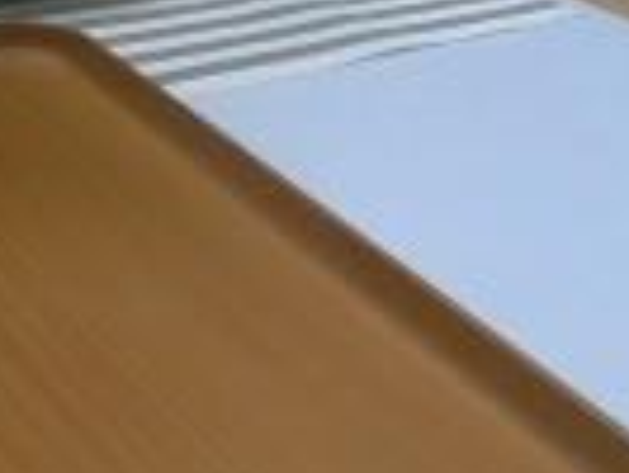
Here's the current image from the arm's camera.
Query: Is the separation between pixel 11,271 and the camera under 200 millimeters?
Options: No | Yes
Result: No
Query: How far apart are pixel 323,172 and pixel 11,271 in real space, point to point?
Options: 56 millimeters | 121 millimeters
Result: 121 millimeters
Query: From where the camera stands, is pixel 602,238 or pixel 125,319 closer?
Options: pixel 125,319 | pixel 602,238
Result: pixel 125,319
